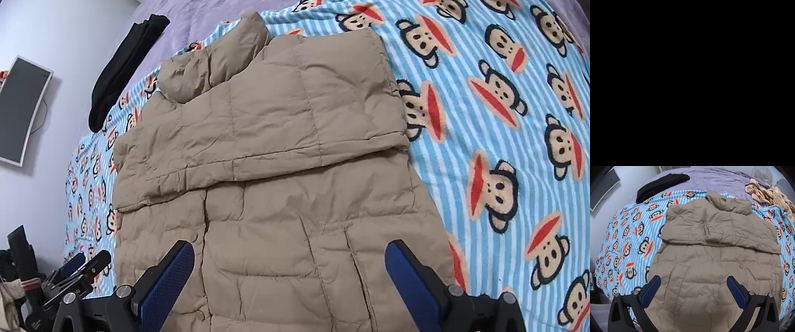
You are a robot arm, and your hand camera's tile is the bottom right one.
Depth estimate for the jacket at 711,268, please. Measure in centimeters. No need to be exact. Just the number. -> 20
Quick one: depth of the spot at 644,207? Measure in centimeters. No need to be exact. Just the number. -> 36
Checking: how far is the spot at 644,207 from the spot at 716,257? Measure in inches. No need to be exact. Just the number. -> 20
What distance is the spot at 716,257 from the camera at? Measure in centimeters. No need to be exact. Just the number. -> 22
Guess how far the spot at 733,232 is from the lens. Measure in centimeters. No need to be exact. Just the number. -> 22
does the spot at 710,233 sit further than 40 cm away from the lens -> No.
